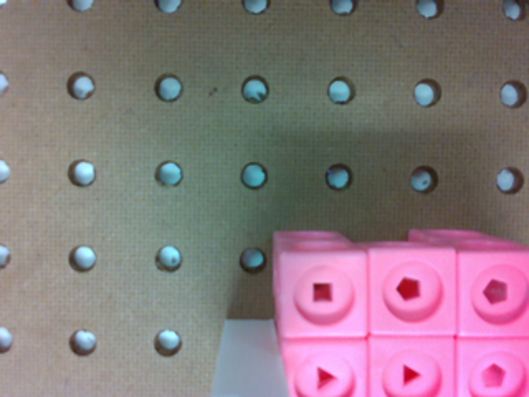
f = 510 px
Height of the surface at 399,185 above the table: 0.0 inches.
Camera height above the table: 5.9 inches.
